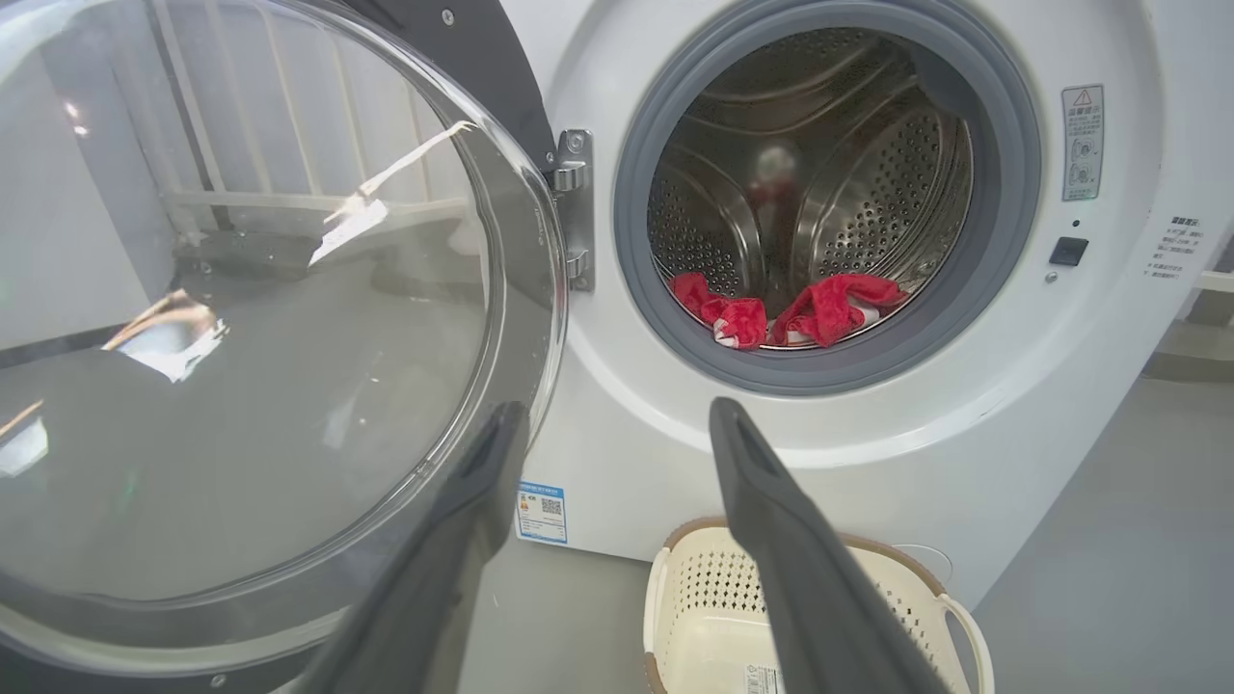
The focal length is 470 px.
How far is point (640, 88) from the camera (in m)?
0.377
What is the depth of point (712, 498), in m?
0.561
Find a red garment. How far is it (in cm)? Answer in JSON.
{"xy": [845, 300], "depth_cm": 49.6}
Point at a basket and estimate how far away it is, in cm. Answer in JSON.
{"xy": [709, 644], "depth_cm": 57.9}
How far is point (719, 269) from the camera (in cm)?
81.2
